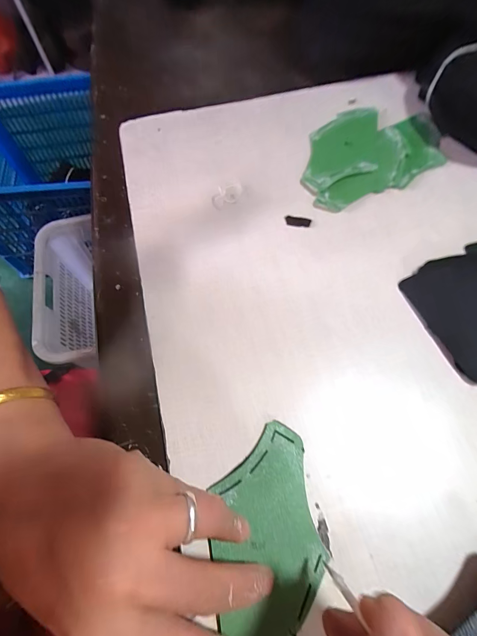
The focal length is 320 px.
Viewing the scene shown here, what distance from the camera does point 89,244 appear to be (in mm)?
998

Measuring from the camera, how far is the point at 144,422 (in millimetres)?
231

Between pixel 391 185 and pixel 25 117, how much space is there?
132.5 centimetres

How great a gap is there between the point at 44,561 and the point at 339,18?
480mm

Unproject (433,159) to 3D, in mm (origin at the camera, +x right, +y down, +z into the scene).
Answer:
(196, -159, 321)

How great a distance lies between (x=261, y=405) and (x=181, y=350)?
7.5 cm

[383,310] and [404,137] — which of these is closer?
[383,310]

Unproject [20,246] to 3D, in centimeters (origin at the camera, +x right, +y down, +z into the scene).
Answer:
(-70.4, -23.2, 103.6)

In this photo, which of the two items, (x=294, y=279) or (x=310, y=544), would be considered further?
(x=294, y=279)

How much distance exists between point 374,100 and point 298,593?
1.507ft

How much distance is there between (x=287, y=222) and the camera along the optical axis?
0.978 ft

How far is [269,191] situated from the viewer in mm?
313

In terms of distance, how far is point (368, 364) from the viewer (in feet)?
0.793

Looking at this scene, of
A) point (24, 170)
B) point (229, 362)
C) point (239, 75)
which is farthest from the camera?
point (24, 170)

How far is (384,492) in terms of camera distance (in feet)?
0.670

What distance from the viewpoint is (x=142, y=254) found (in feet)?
0.950

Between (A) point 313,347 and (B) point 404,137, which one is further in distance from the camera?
(B) point 404,137

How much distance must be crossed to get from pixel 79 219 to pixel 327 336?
35.84 inches

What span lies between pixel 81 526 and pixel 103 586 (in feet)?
0.081

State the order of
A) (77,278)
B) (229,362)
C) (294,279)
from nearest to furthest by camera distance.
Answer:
1. (229,362)
2. (294,279)
3. (77,278)

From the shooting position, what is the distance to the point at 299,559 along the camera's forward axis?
0.188 m

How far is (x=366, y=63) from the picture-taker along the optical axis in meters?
0.370

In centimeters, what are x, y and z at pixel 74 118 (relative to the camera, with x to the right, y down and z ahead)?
(-59.2, -72.0, 115.7)
